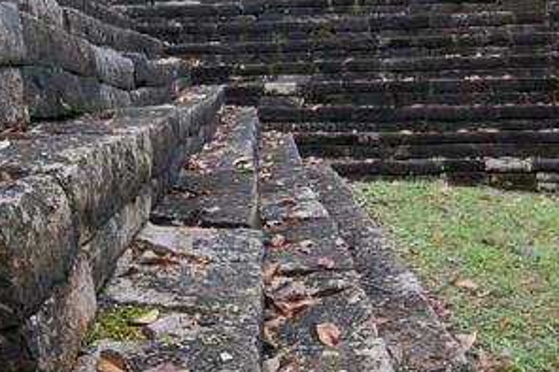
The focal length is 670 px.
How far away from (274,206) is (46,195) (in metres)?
2.78

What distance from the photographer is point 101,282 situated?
5.89ft

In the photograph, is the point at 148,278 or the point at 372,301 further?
the point at 372,301

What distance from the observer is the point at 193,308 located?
174 centimetres

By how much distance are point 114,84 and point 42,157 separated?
8.41ft

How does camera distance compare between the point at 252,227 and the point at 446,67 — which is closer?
the point at 252,227

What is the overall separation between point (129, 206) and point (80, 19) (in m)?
2.63

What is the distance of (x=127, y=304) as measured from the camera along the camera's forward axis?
5.70ft

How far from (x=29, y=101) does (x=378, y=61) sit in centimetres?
626

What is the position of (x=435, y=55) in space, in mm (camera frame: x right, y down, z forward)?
(1815, -1593, 8478)

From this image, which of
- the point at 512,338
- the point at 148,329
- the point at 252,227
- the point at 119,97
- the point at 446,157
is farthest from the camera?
the point at 446,157

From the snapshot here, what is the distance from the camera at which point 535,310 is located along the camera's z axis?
11.8ft

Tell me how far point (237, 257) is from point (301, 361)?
0.36 meters

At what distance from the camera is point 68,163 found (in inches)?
61.3

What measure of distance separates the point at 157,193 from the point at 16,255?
176 cm

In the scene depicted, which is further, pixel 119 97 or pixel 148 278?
pixel 119 97

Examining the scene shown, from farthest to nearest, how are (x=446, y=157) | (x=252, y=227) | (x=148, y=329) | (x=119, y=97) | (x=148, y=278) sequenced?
(x=446, y=157), (x=119, y=97), (x=252, y=227), (x=148, y=278), (x=148, y=329)

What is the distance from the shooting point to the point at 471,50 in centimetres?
850

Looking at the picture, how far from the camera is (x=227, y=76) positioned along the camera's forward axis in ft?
27.0

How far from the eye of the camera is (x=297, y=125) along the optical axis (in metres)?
7.66

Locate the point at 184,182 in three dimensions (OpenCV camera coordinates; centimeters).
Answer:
(-50, -2, 343)

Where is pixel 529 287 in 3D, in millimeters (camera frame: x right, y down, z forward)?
(1286, 526, 3931)

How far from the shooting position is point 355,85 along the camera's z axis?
7.95 m
